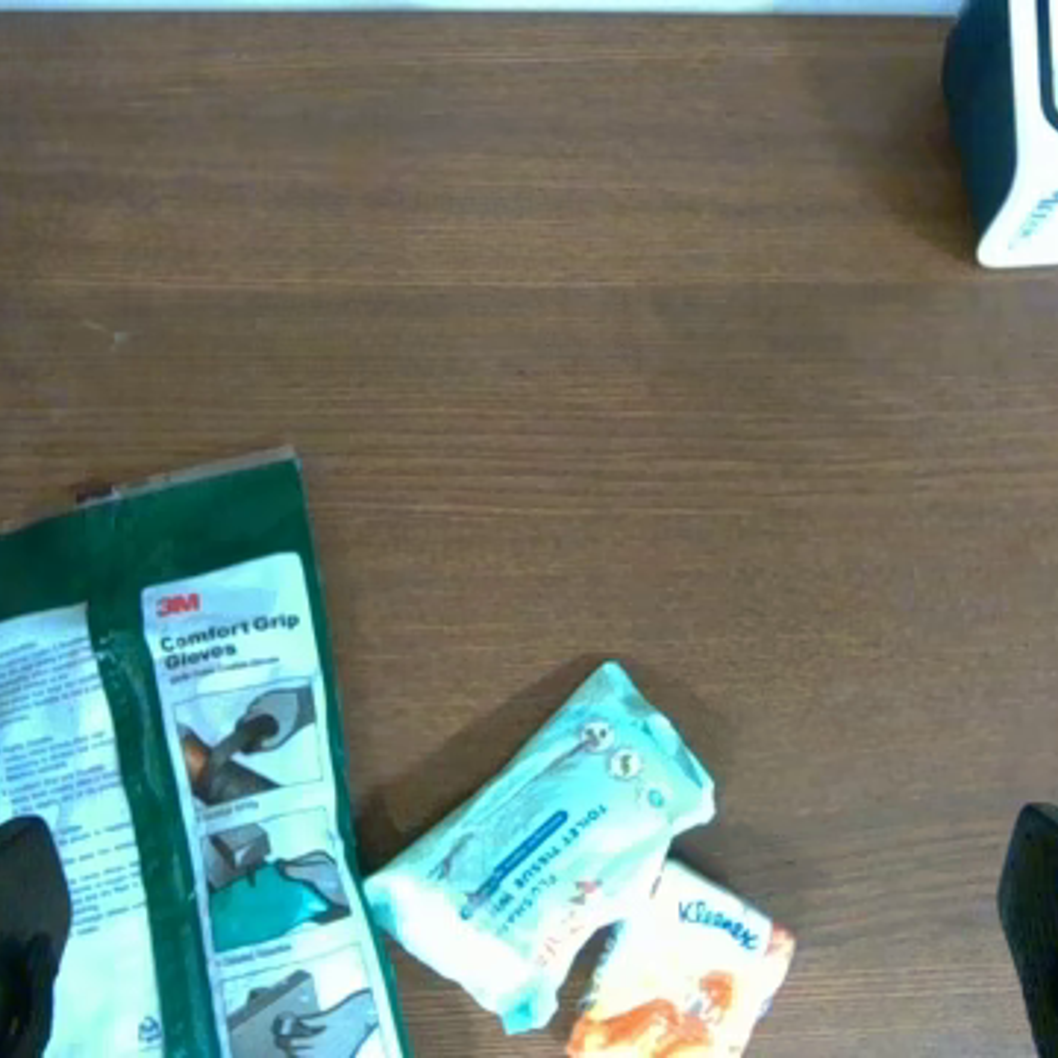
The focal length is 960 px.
Q: Suppose the picture is reflected across a vertical line. Would the orange packet at (697, 956) then sit to the left or right of the wipes pack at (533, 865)?
A: left
Q: In this photo, which way should my eyes move to go from the wipes pack to the orange packet at (697, 956), left or right?
A: right
